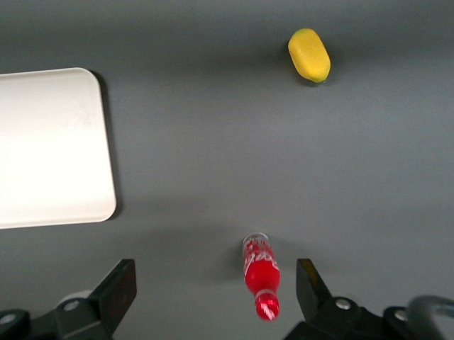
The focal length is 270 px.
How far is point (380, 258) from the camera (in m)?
0.497
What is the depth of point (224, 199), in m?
0.487
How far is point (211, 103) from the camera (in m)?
0.465
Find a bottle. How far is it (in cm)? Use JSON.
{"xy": [262, 275], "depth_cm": 36.0}
